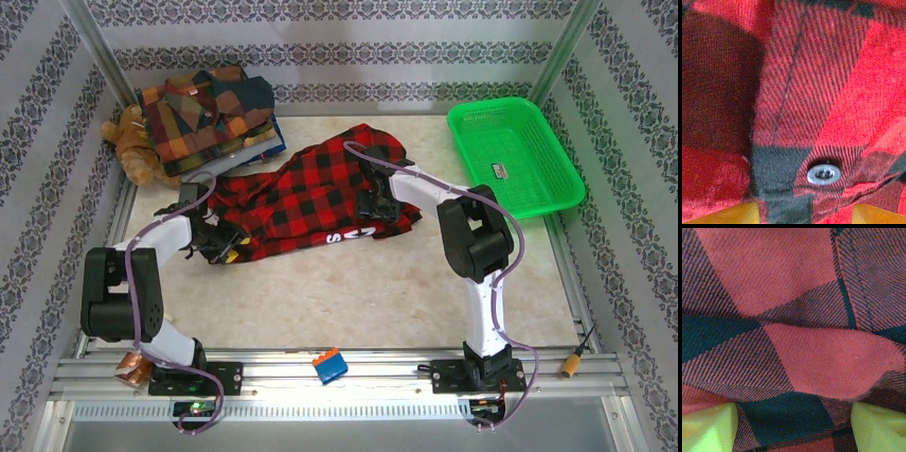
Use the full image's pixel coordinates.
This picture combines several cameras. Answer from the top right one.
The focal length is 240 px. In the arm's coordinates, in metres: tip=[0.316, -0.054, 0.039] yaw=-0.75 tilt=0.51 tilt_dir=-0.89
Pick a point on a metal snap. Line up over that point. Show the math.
Metal snap: pixel (824, 174)
Going straight down, the gripper lands at: (799, 205)
Offset right in the image ≈ 0.006 m
Offset up in the image ≈ 0.022 m
Image right, in the arm's axes = (cos(yaw), sin(yaw)) = (cos(-0.75), sin(-0.75)) = (0.732, -0.682)
Image up, in the arm's axes = (-sin(yaw), cos(yaw)) = (0.682, 0.732)
Move = offset right * image right + offset up * image up = 0.006 * (0.732, -0.682) + 0.022 * (0.682, 0.732) = (0.019, 0.012) m
Target = tip + move = (0.316, -0.054) + (0.019, 0.012) = (0.335, -0.042) m
Length of the move = sqrt(0.019^2 + 0.012^2) = 0.022 m
Already lined up (within 0.02 m)? 0.022 >= 0.02, so no
